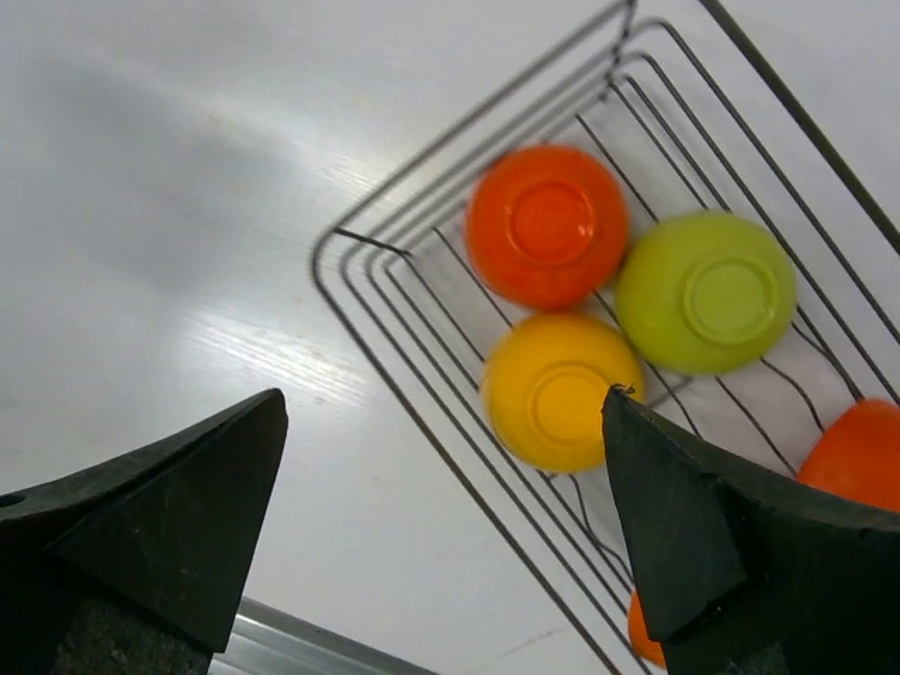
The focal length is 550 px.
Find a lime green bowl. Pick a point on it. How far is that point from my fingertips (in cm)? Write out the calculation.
Where the fingertips would meet: at (441, 403), depth ≈ 14.9 cm
Lime green bowl: at (708, 284), depth ≈ 31.3 cm
Ahead = object depth − fingertip depth = 31.3 − 14.9 = 16.4 cm
Right of the fingertips ≈ 14.6 cm
Down from the fingertips ≈ -4.7 cm
Straight-line distance = √(ahead² + right² + down²) = √(16.4² + 14.6² + (-4.7)²) = 22.5 cm
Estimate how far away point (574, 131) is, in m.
0.387
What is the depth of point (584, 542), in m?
0.419
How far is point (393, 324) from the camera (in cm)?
41.4
